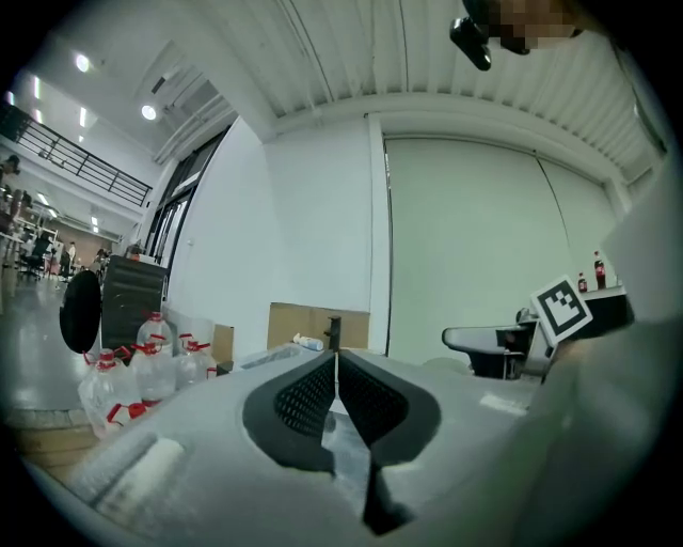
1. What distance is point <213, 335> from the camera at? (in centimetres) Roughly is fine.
102 cm
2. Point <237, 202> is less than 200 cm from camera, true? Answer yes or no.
yes
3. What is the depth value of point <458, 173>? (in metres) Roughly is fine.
1.03 m
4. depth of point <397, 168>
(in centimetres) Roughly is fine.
118 cm
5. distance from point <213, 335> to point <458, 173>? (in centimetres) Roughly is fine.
236 cm
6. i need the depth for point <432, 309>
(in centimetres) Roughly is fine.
92 cm
